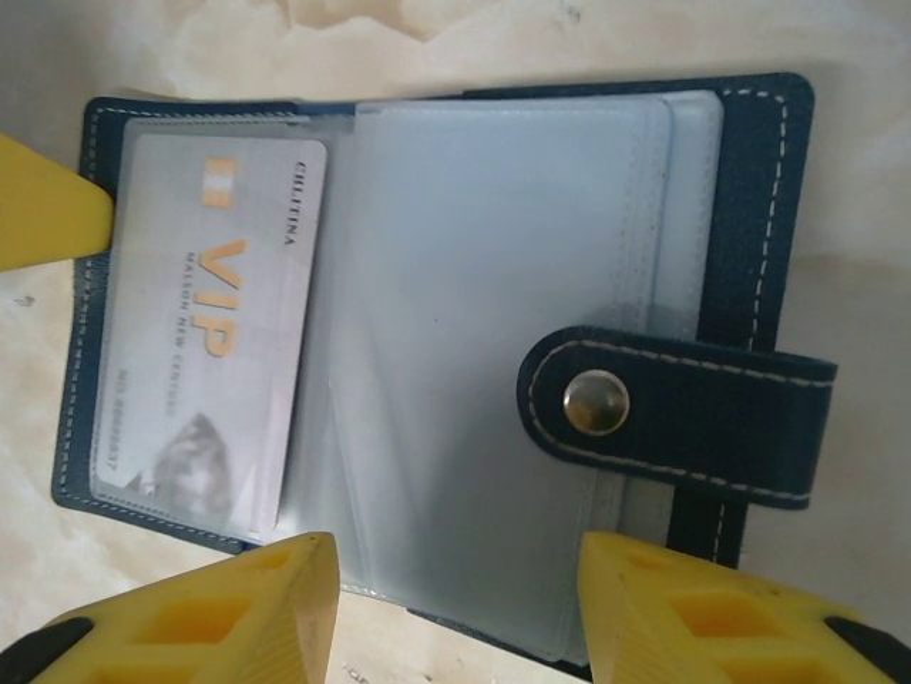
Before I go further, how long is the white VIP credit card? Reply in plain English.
Around 9.4 cm, longest side.

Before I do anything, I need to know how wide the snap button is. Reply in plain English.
Around 1.0 cm, I'd say.

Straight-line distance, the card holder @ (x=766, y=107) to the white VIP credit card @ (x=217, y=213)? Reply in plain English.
Somewhere around 11.4 cm.

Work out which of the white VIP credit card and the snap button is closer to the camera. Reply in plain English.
The snap button is nearer.

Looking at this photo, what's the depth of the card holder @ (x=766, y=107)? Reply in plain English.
The depth is 9.1 cm.

